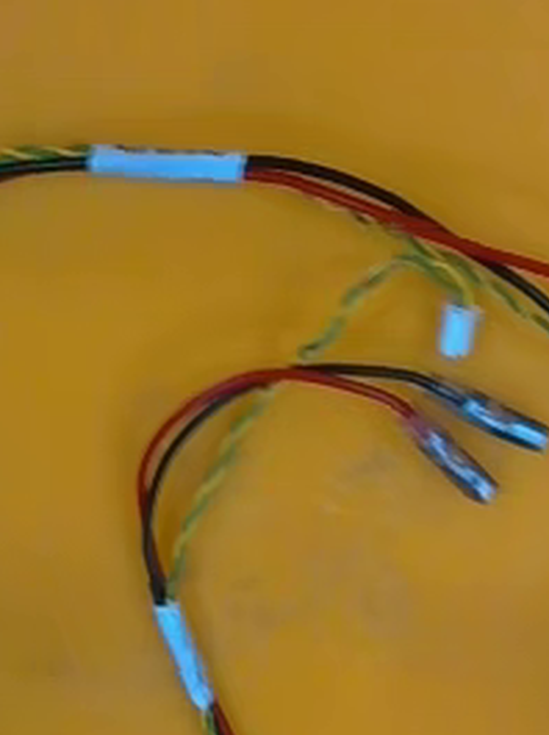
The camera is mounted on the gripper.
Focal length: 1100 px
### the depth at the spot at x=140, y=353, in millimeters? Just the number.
186

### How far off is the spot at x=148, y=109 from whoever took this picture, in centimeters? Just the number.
17.3

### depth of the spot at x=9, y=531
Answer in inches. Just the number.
7.8

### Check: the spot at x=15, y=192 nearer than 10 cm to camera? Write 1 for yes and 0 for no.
0

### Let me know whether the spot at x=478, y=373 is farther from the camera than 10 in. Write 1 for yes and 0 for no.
0

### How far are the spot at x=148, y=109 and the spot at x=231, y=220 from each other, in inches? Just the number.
0.8

